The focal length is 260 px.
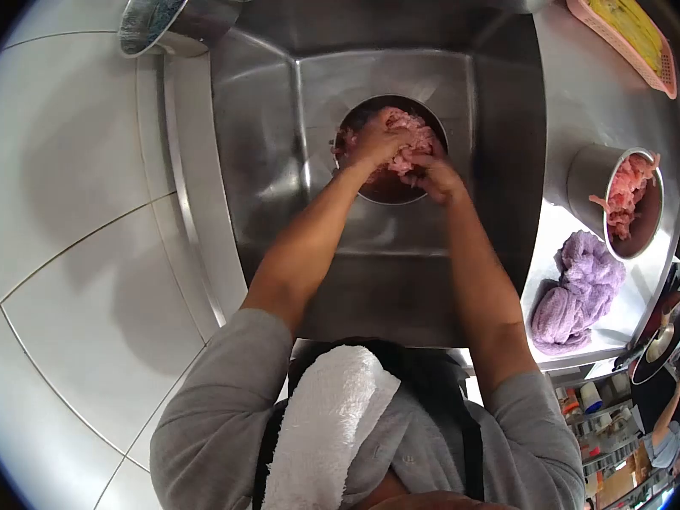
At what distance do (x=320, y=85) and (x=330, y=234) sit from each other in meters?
0.38

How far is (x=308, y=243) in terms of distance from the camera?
1.135 feet

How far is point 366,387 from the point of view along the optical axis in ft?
0.58

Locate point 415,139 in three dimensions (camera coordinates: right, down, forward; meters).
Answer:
(0.127, -0.198, 0.402)

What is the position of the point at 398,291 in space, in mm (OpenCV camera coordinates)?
(121, 76, 536)

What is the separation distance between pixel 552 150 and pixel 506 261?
0.917ft

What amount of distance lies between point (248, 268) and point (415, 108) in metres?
0.41

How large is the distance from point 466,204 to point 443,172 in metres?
0.06

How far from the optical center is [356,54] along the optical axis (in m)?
0.45

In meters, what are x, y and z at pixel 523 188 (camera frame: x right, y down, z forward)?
(0.330, -0.121, 0.376)

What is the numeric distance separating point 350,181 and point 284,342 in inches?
9.40

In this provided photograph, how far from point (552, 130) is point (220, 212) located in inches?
17.30

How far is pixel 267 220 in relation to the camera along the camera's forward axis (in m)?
0.43

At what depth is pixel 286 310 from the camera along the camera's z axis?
1.037ft

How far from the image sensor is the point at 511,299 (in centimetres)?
27.7

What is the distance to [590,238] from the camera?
8.95 inches

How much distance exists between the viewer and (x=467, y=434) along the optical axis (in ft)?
0.56

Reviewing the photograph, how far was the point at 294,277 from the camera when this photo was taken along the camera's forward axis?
1.072ft
